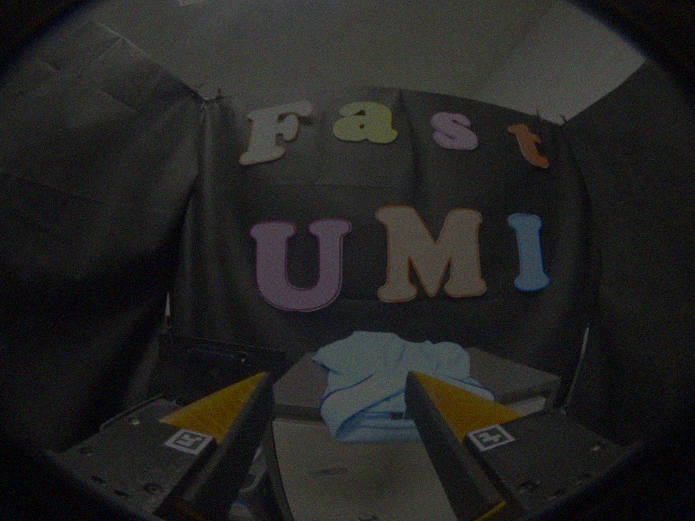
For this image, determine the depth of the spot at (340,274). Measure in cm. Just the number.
74.2
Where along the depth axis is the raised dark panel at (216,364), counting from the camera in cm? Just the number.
50.5
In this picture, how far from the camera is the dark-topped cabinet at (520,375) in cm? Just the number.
29.6
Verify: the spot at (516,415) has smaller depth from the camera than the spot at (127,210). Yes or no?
Yes
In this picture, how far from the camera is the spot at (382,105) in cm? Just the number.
88.0
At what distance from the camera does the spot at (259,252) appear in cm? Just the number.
78.4
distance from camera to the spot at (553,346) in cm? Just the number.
66.2
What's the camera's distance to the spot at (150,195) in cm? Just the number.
64.4
